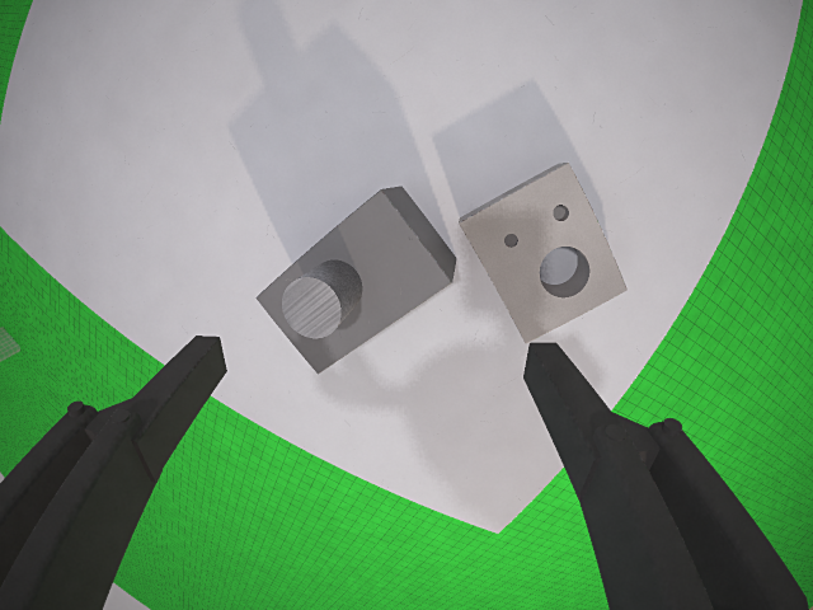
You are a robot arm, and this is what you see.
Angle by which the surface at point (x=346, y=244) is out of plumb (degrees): 90
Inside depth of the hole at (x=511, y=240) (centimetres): 0.3
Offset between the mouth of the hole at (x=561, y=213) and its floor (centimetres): 0.9
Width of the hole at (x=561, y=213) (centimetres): 0.9
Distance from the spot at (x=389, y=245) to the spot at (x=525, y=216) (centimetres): 7.2
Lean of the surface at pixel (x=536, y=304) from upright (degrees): 90
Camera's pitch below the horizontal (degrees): 69
